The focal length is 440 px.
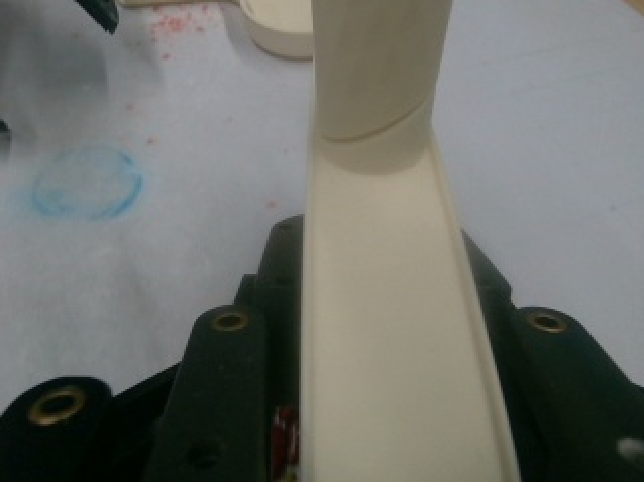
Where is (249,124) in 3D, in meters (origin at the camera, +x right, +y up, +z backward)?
(-0.038, 0.062, -0.231)

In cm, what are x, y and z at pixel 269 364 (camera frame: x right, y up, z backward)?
(-0.8, -1.9, -6.8)

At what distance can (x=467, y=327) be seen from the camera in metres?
0.07

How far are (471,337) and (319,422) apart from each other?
0.03 m

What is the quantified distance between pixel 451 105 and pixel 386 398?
0.22 m

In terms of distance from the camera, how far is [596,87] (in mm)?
269

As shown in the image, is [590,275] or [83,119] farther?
[83,119]

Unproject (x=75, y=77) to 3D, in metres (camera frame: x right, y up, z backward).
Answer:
(-0.136, 0.090, -0.242)

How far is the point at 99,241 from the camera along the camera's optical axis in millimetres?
188

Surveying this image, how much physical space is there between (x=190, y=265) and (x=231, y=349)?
0.409ft

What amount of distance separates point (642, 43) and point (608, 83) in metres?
0.06

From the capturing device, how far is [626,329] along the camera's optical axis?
0.18 m

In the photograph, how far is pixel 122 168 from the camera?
0.21m

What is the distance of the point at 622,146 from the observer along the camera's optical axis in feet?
0.79

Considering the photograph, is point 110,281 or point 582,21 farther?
point 582,21

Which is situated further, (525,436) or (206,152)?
(206,152)

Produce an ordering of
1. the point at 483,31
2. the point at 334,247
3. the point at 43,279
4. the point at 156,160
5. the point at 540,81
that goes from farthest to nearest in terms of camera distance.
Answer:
the point at 483,31, the point at 540,81, the point at 156,160, the point at 43,279, the point at 334,247

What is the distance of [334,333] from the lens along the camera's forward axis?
0.08 m

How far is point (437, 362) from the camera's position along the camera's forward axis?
71 millimetres

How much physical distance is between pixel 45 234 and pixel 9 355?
0.174ft

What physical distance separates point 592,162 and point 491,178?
0.06m

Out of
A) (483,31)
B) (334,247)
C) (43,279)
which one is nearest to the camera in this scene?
(334,247)

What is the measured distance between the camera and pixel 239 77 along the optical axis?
250mm
